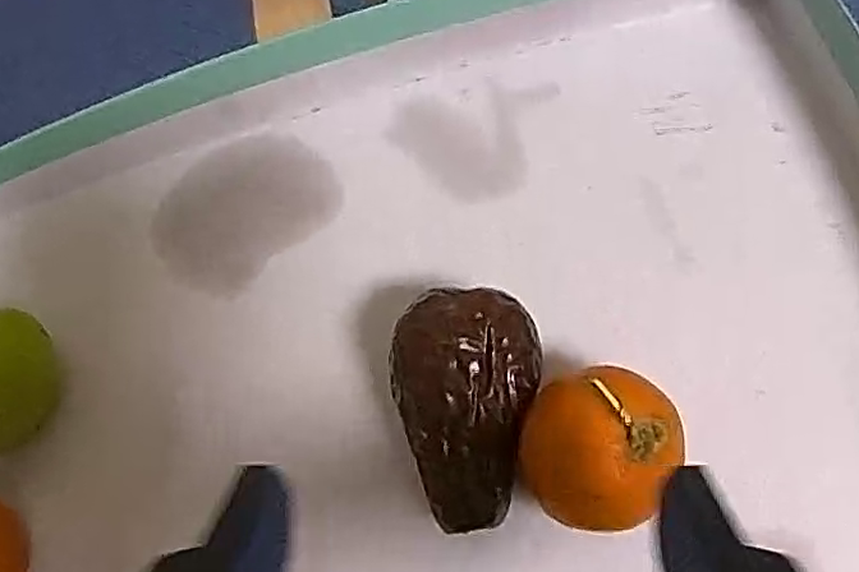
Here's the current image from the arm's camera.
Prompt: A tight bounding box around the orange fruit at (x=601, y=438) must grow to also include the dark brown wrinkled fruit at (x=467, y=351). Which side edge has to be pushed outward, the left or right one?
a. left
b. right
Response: a

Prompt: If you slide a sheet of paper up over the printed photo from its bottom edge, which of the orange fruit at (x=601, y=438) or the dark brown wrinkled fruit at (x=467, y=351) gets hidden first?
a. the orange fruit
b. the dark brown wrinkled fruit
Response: a

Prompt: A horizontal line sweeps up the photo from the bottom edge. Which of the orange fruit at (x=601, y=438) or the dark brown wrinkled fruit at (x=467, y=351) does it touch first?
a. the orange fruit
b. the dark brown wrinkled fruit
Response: a

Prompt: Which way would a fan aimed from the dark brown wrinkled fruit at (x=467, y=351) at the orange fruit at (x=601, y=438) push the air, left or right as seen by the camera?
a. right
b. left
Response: a

